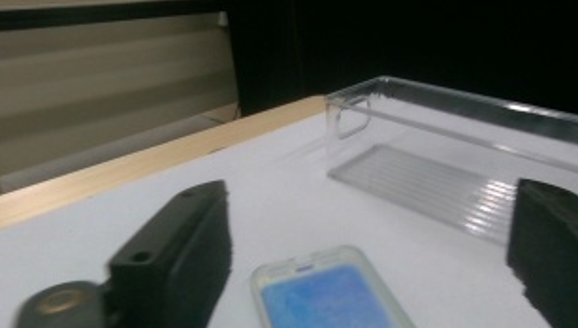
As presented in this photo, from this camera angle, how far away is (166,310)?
0.070m

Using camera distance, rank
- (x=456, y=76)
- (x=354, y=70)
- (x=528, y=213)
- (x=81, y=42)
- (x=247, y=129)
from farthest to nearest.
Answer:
(x=81, y=42) > (x=354, y=70) > (x=456, y=76) > (x=247, y=129) > (x=528, y=213)

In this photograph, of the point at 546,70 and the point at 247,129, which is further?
the point at 546,70

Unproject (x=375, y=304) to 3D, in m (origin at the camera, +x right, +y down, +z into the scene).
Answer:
(0.051, 0.082, 0.230)

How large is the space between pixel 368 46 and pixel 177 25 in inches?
30.73

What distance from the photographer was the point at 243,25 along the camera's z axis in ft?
4.333

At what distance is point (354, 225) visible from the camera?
0.990ft

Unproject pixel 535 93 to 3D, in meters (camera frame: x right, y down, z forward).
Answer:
(0.517, -0.149, 0.812)

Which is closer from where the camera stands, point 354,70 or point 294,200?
point 294,200

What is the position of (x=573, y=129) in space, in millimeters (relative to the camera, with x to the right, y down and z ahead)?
(219, -27, 294)

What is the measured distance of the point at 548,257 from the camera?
7.8 cm

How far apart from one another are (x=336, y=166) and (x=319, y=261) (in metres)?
0.112

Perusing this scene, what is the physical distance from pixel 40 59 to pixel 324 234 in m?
1.310

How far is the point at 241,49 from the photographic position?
1.347m

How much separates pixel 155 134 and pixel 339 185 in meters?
1.425

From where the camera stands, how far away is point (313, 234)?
0.292 meters

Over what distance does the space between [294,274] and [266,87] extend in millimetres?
1230

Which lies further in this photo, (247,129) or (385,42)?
(385,42)

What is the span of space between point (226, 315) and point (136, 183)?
181 millimetres

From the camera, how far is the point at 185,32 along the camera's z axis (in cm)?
161.7

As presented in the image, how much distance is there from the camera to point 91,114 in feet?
4.789

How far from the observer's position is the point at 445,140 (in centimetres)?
27.8

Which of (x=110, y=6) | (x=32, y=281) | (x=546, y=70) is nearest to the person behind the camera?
(x=32, y=281)
